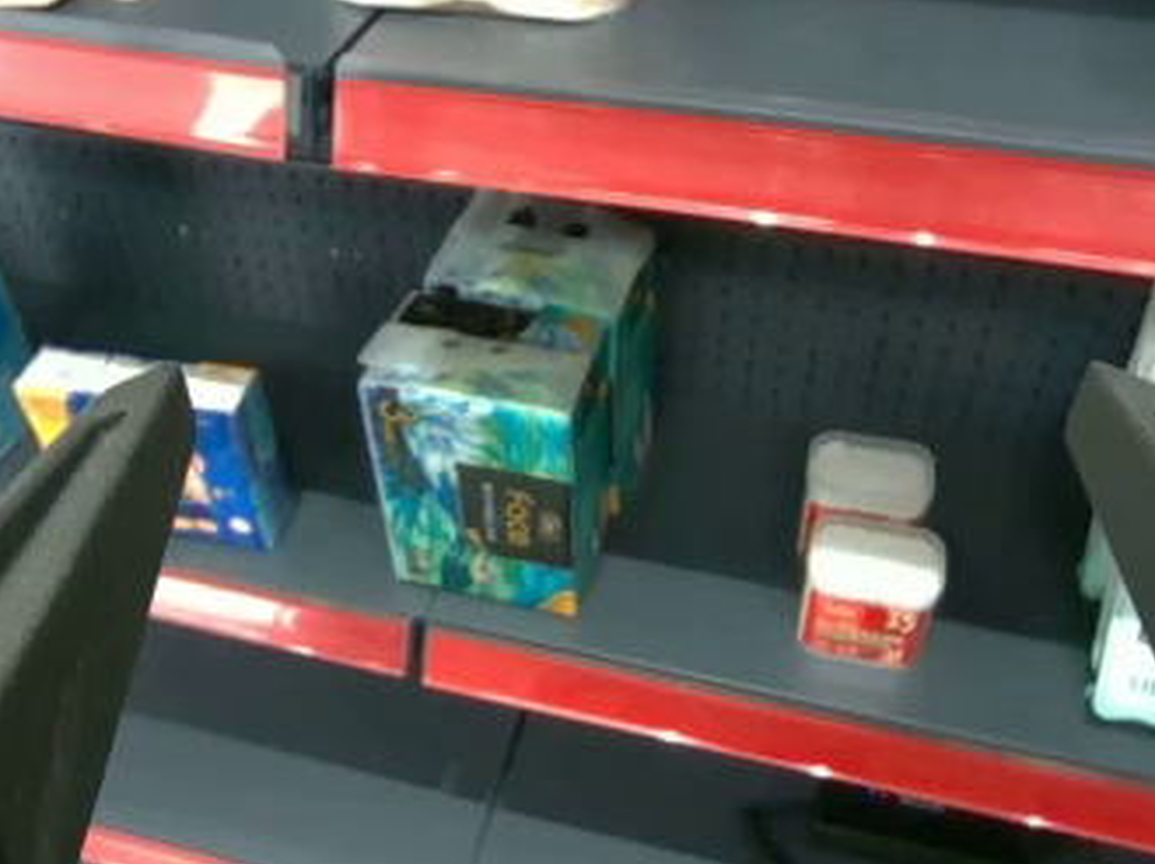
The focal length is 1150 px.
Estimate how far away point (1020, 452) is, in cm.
85.2
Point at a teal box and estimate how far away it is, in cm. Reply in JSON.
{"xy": [488, 414], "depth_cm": 65.8}
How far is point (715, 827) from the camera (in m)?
1.011
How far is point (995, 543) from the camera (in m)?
0.813
